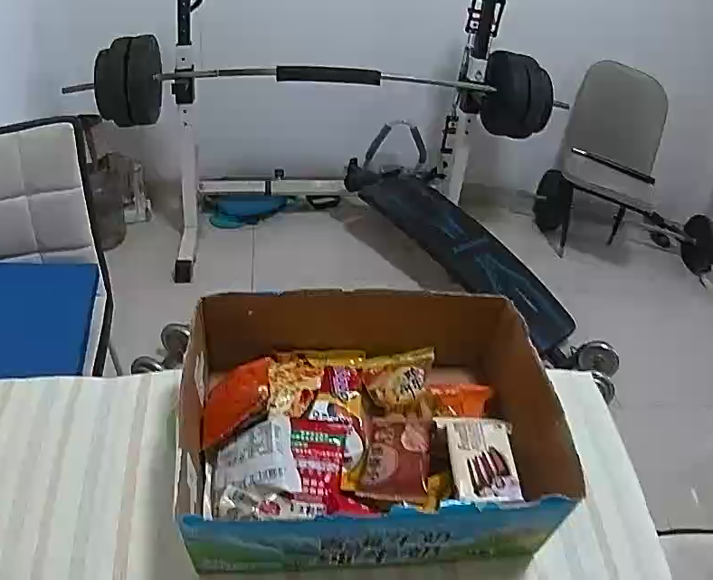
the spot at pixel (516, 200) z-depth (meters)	2.51
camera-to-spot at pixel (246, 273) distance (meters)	1.93
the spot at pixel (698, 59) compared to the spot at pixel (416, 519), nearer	spot at pixel (416, 519)
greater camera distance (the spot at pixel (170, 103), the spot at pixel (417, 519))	spot at pixel (170, 103)
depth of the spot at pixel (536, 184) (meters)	2.47
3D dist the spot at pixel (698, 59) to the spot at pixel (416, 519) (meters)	2.53
